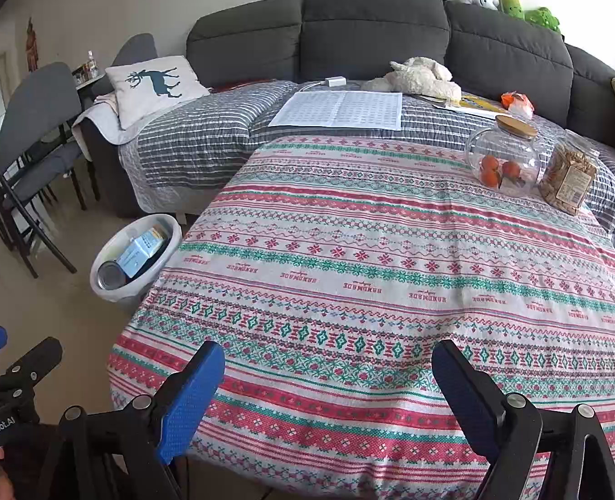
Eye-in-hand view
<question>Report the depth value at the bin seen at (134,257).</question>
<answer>I'd say 341mm.</answer>
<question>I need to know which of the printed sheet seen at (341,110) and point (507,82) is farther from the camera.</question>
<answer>Point (507,82) is the farther one.</answer>
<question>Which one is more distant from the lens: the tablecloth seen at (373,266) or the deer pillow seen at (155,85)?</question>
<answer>I'd go with the deer pillow.</answer>
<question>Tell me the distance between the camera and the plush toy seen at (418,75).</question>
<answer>About 632mm.</answer>
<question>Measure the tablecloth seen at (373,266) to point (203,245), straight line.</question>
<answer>The distance is about 225mm.</answer>
